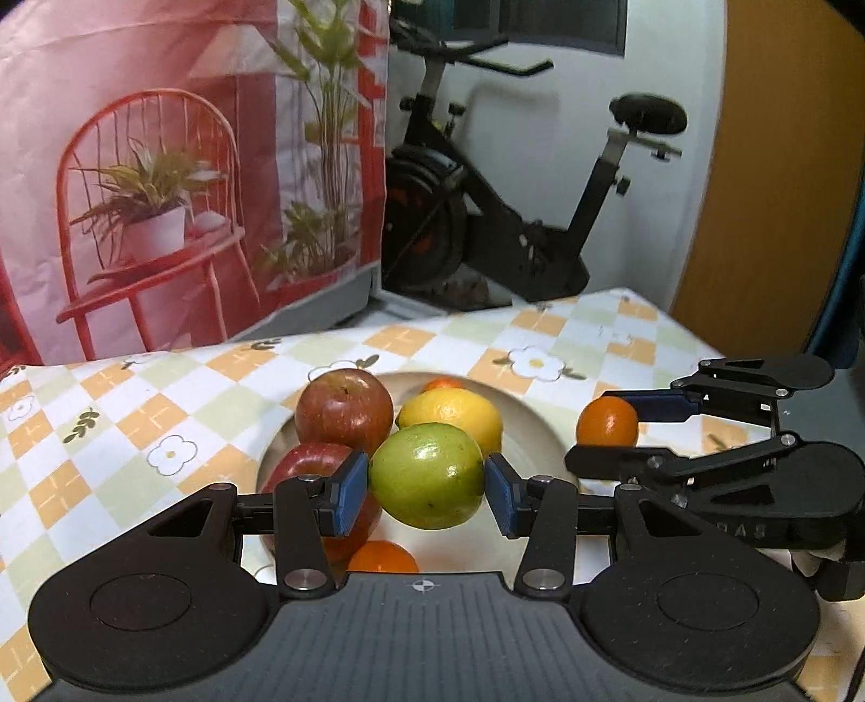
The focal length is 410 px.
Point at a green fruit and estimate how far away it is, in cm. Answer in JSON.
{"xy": [427, 471], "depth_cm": 13.9}
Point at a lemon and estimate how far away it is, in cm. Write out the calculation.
Pixel: (460, 408)
Edge pixels: (409, 400), (502, 431)
Size in the image = sqrt((502 - 409)**2 + (431 - 400)**2) = 98 px
Actual size ~ 5.8 cm
Distance from the camera = focal length * actual size / size in the image = 410 * 5.8 / 98 = 24.3 cm
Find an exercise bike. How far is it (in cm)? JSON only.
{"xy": [431, 230], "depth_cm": 123.4}
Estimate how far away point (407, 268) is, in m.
1.350
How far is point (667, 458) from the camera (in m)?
0.144
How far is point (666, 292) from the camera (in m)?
1.180
